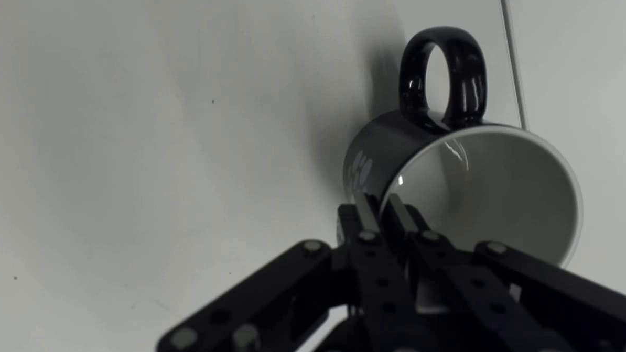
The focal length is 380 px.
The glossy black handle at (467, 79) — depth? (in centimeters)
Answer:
I'd estimate 16.4 cm.
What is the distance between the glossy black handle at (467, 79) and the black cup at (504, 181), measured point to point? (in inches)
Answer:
The distance is about 2.9 in.
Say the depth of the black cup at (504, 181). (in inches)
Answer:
Roughly 8.2 in from the viewpoint.
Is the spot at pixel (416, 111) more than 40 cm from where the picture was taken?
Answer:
No.
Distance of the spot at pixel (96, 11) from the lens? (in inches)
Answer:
The camera is 8.5 in from the spot at pixel (96, 11).
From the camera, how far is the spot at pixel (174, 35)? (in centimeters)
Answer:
Estimated at 22.2 cm.
